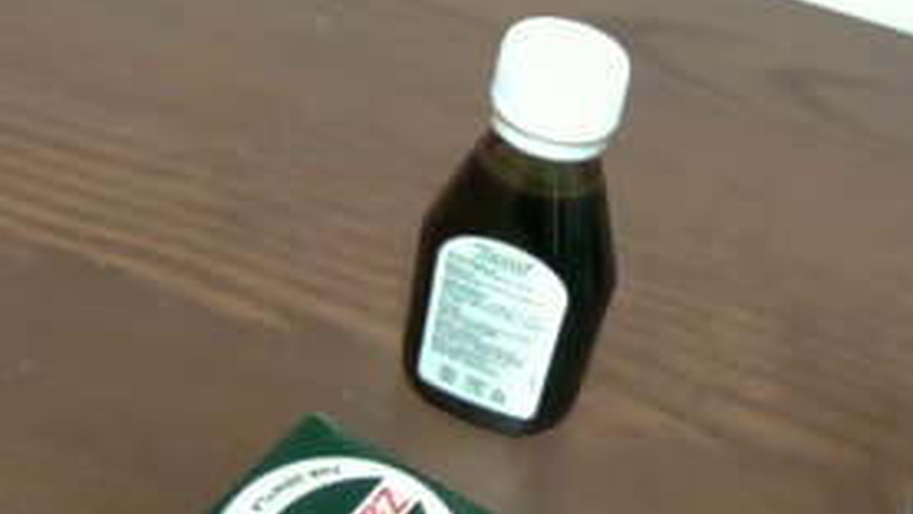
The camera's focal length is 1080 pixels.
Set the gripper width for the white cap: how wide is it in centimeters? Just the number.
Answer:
2.8
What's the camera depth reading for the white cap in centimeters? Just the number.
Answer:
24.1
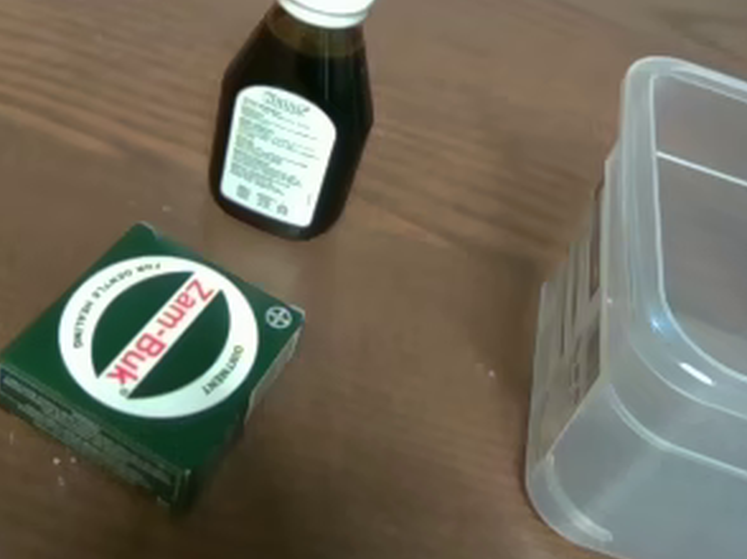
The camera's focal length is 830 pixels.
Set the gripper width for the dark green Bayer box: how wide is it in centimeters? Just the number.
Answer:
6.4
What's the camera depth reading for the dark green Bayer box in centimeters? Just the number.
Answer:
22.9
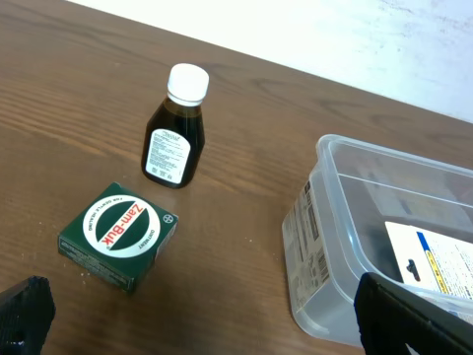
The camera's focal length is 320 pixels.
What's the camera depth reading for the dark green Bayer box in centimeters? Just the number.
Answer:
22.9
